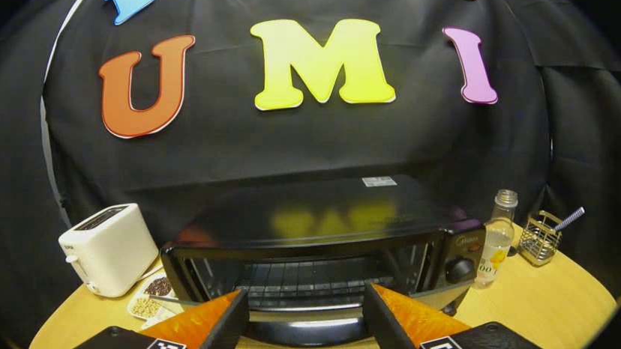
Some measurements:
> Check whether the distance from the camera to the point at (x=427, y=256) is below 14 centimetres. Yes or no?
no
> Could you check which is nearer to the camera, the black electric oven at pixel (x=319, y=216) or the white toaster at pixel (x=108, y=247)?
It's the black electric oven.
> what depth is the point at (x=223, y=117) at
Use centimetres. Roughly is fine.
The depth is 52 centimetres.
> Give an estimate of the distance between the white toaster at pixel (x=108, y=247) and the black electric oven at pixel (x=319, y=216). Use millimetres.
Approximately 414 millimetres.
